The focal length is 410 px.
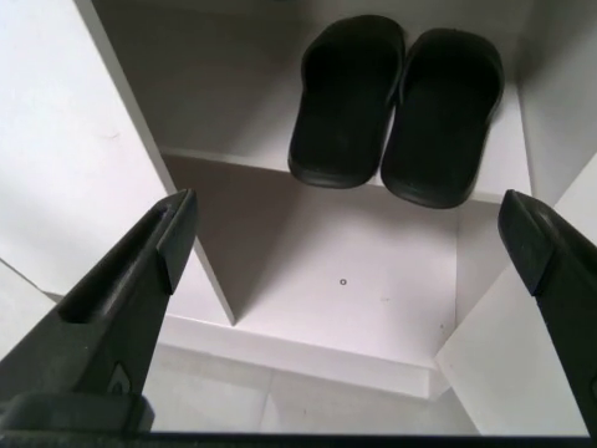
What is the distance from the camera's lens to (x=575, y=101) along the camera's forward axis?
24.4 centimetres

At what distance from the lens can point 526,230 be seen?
10.9 cm

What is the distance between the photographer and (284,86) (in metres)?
0.41

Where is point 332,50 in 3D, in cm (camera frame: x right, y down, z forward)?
(3.3, -16.5, 38.3)

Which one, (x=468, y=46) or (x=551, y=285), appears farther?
(x=468, y=46)

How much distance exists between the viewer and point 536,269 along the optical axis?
10.4 centimetres

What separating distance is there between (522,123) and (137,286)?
0.35 metres

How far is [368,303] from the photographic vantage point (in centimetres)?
51.2

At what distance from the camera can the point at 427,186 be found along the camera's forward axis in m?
0.32

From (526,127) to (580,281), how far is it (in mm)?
294

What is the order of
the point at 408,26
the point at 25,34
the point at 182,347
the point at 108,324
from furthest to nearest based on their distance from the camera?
the point at 182,347
the point at 408,26
the point at 25,34
the point at 108,324

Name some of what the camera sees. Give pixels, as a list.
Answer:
- black slippers [398, 112]

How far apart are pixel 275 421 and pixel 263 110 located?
1.455 ft

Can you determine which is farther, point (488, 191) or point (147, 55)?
point (147, 55)

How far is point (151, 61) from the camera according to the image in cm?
44.1

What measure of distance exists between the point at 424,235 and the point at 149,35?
16.51 inches

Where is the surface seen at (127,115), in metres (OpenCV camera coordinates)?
(-0.099, -0.064, 0.243)

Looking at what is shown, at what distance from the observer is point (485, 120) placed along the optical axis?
341mm
